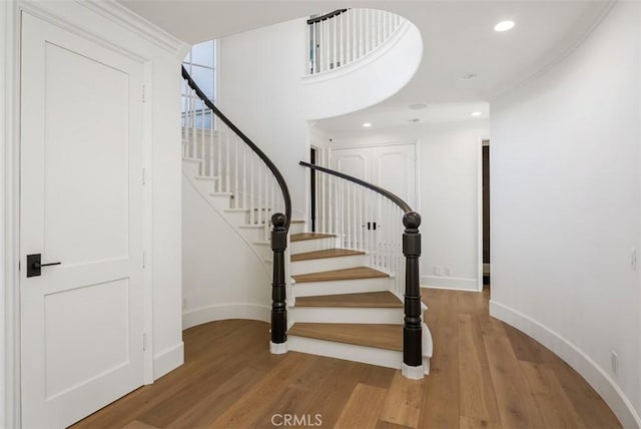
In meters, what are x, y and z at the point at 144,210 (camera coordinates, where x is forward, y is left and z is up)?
(2.27, 1.22, 0.02)

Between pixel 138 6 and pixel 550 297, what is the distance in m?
3.79

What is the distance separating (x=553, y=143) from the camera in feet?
8.97

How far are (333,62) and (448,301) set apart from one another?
356 centimetres

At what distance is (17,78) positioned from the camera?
1607mm

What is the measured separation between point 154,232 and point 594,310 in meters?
3.10

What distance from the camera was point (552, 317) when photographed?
2807mm

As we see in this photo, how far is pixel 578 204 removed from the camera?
2.42 m

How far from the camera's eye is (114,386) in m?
2.08

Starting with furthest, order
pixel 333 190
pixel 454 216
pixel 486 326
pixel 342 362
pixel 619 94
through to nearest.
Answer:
pixel 454 216
pixel 333 190
pixel 486 326
pixel 342 362
pixel 619 94

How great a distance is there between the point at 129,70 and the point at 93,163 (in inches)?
27.0

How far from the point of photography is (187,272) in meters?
3.41

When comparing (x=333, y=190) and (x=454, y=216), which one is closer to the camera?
(x=333, y=190)

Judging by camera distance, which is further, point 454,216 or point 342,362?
point 454,216

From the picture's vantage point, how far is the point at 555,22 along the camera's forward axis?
2170mm

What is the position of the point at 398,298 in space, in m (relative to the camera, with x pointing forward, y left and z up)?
(3.06, -0.73, -0.78)

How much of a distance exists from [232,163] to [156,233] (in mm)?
2139

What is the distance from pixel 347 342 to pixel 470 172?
334 centimetres

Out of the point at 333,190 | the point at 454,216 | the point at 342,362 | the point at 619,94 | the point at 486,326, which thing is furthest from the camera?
the point at 454,216

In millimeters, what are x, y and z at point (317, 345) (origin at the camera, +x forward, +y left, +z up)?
(2729, 21, -1091)

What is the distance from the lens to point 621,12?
1892mm

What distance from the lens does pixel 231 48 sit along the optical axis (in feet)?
15.6

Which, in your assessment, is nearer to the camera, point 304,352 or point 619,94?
point 619,94
